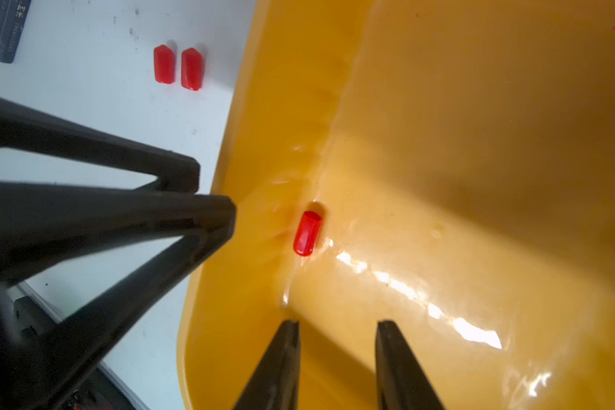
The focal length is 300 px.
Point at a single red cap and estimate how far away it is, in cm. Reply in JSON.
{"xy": [308, 233], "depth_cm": 16.6}
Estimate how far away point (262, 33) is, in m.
0.11
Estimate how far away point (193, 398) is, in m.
0.14
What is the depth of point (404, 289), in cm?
15.2
